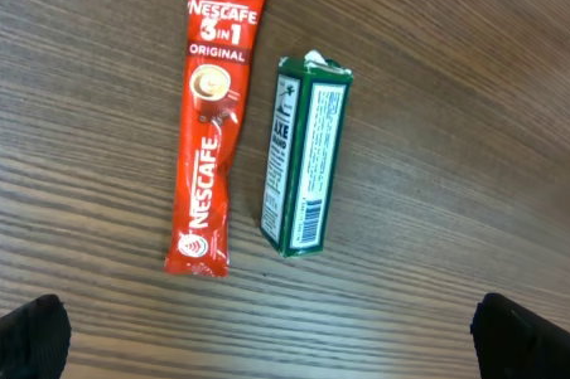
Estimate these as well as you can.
Q1. how far ahead along the gripper direction is the green box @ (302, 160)
Measure in cm. Leave out the unit.
A1. 10.6

Q2. left/right distance from the fingertips to the red Nescafe sachet
Measure in cm.
A2. 3.1 to the left

Q3. After going 30cm forward, am I still short of the red Nescafe sachet?
A3. Nope.

Q4. How far must I translate sideways so my jaws align with the green box, in cm?
A4. 1.4 to the right

Q5. in gripper frame, up/down to the red Nescafe sachet, in cm?
A5. 0.8 up

